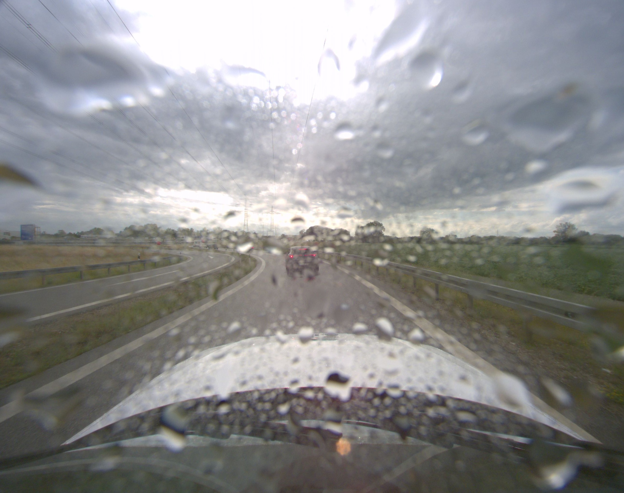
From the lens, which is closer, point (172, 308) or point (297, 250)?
point (172, 308)

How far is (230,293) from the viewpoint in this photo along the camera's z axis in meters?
8.16

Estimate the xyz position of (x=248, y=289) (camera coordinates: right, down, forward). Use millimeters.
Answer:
(-2467, 1600, 8437)

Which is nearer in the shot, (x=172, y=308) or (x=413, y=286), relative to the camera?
(x=172, y=308)

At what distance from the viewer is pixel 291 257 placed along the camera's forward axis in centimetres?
1191

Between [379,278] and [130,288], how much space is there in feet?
32.2

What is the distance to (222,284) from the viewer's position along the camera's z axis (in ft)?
33.0

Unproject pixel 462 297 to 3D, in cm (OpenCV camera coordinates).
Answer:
(401, 141, 640)

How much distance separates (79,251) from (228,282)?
40.0 metres

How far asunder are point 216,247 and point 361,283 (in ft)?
201

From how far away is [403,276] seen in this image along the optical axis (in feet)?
32.2

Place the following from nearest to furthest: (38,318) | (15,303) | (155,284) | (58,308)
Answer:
(38,318)
(58,308)
(15,303)
(155,284)

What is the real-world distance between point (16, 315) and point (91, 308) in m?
1.23

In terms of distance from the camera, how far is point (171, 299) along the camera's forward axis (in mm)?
6648

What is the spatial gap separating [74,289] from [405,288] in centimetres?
1266

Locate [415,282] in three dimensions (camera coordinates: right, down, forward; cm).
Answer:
(340, 129, 803)

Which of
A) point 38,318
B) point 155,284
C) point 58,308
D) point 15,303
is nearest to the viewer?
point 38,318

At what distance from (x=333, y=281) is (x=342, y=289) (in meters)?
1.99

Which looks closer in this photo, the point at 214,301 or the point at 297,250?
the point at 214,301

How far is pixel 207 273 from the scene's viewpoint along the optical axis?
13133 mm

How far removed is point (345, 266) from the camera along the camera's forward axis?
51.3 ft

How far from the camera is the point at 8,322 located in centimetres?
480

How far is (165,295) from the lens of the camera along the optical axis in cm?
673
